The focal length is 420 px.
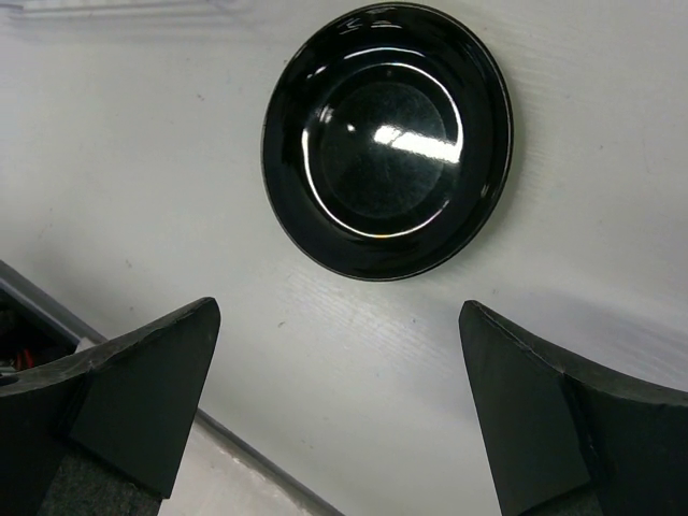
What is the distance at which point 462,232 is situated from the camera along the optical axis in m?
0.22

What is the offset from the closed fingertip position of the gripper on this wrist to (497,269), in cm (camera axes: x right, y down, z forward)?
(8.6, -1.1, 8.6)

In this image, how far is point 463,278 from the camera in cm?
24.4

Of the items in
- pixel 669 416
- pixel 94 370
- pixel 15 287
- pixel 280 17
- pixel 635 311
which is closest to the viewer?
pixel 669 416

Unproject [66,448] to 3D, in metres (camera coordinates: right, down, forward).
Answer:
(-0.050, 0.034, 0.072)

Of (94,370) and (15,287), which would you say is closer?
(94,370)

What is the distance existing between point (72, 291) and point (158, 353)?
382 mm

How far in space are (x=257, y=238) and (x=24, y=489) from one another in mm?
244

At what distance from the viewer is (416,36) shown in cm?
22.2

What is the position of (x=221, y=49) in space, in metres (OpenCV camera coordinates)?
(-0.094, -0.147, 0.300)

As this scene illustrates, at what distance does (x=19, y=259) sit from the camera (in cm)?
44.6

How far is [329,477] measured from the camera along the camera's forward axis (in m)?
0.30

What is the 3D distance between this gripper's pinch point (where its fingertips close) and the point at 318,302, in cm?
14.1

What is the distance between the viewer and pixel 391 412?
0.27 meters

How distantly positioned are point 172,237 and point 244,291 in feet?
0.27

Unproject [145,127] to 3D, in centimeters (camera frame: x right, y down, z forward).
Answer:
(-17.0, -10.4, 34.2)

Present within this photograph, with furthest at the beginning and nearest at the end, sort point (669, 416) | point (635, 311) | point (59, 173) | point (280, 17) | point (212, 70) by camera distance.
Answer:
point (59, 173)
point (212, 70)
point (280, 17)
point (635, 311)
point (669, 416)

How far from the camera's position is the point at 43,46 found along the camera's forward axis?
0.39 metres

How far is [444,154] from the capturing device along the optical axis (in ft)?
0.75

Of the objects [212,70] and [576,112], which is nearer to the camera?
[576,112]

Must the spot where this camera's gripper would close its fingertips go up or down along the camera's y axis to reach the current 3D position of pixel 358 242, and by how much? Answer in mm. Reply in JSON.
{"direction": "up", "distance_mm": 27}

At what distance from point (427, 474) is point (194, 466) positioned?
8.16 inches

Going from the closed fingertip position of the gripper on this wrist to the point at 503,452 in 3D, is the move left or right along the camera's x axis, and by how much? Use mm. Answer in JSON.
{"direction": "right", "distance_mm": 44}

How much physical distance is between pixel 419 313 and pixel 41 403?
0.21 meters

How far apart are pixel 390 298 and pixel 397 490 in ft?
0.43

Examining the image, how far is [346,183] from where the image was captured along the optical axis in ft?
0.84
